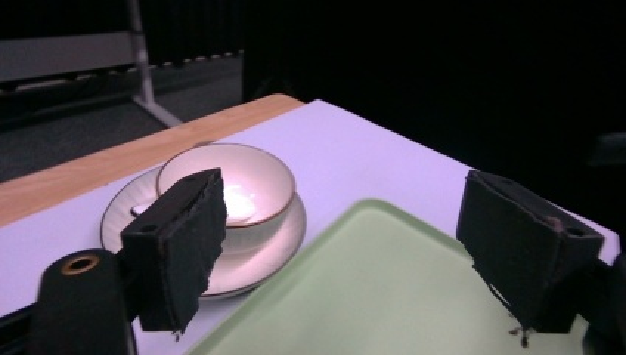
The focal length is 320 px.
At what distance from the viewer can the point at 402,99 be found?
3.663ft

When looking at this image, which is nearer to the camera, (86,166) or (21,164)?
(86,166)

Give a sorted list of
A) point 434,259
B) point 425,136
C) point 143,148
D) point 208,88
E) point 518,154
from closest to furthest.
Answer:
point 434,259
point 143,148
point 518,154
point 425,136
point 208,88

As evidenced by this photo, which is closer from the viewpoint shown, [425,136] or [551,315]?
[551,315]

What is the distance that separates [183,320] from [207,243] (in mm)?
19

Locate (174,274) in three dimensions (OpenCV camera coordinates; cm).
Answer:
(-2.9, 2.1, 6.8)

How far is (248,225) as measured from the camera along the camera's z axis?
23.8 cm

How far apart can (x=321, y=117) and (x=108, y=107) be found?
1630 mm

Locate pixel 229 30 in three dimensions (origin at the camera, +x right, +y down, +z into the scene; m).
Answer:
(-0.631, -1.115, 2.414)

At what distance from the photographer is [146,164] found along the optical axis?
42.2 cm

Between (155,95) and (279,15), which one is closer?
(279,15)

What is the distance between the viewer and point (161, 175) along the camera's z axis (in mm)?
268

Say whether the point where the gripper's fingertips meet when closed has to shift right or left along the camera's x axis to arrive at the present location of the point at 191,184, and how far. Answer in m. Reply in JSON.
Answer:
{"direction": "left", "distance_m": 0.043}

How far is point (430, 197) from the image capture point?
1.393ft

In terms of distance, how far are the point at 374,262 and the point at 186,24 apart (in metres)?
2.32

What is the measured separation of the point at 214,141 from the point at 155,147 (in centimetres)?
8.3

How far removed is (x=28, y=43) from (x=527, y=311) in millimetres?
1793

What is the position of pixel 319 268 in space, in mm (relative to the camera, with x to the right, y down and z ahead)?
(6, 85, 302)

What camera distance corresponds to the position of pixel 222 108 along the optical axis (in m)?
1.85

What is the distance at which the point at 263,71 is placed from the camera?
59.17 inches

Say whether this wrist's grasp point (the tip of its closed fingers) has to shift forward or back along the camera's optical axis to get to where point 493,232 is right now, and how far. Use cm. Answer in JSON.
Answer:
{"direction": "back", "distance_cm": 2.9}

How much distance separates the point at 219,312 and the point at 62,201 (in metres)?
0.24

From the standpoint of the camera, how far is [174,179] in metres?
0.28

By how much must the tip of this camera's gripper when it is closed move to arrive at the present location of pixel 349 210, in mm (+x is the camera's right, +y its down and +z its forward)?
(31, 29, 247)

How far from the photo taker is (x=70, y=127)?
4.982 ft

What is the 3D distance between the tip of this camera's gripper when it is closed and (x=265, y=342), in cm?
17.8

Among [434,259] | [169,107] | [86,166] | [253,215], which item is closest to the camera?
[253,215]
